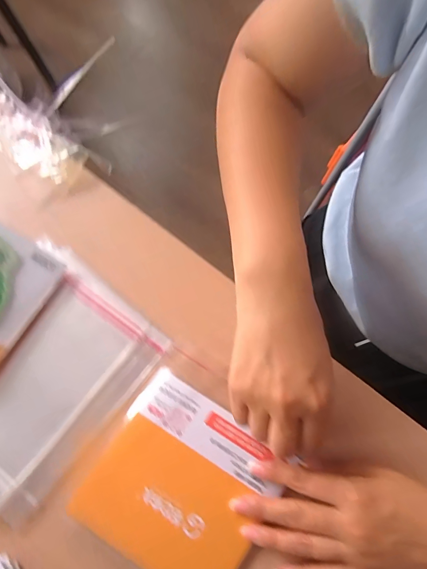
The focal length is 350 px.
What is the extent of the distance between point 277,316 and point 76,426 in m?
0.191

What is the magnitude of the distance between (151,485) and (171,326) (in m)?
0.130

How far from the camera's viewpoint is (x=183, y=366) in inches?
11.22

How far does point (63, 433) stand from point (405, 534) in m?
0.265

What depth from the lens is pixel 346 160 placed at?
58.5cm

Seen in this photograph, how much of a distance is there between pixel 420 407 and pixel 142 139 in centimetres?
114.8

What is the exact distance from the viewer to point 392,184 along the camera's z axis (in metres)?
0.245

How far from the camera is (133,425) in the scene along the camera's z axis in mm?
273

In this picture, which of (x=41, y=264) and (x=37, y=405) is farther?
(x=41, y=264)

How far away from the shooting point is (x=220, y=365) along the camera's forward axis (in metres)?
0.286

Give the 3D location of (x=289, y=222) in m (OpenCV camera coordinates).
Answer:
(0.055, -0.039, 0.256)

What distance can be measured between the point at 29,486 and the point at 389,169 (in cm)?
35.8

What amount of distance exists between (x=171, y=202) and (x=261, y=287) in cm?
108.0

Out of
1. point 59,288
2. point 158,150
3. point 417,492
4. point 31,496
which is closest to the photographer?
point 417,492

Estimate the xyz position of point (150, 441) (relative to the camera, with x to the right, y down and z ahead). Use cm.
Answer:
(-5.2, 13.2, 26.8)

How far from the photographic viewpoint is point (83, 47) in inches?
60.92

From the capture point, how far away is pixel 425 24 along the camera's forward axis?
0.679 feet

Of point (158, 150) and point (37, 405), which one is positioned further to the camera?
point (158, 150)

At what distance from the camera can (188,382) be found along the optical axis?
0.914 ft

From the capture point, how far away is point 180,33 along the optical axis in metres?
1.609

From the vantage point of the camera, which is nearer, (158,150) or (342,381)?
(342,381)

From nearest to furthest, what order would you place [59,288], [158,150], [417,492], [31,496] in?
[417,492] < [31,496] < [59,288] < [158,150]

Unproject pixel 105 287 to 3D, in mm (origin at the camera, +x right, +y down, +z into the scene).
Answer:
(-95, 8, 317)
